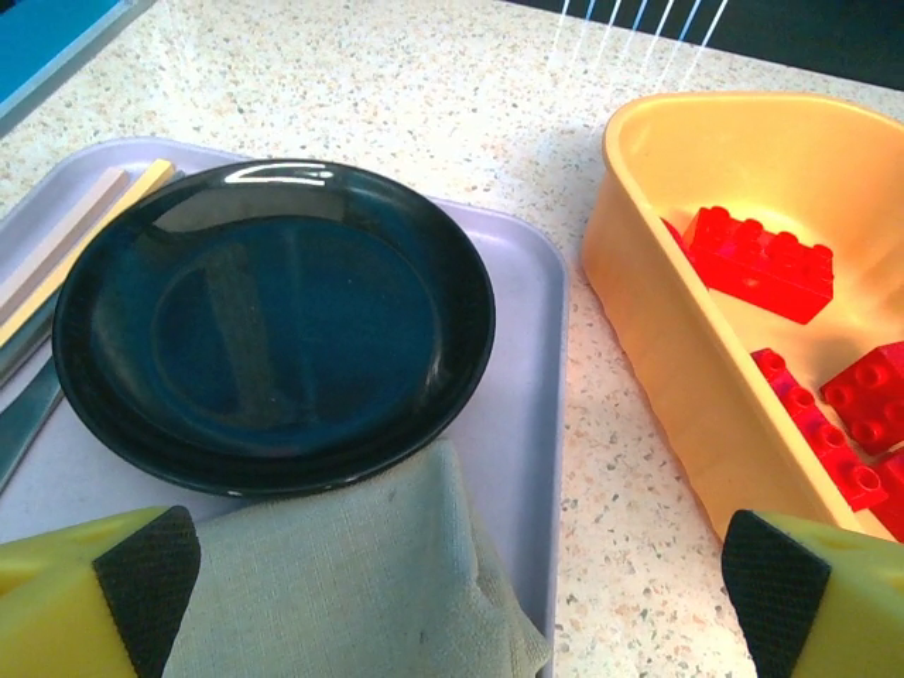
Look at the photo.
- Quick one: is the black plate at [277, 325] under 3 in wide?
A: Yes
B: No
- B
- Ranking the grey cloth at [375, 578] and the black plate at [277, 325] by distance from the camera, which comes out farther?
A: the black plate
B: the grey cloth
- A
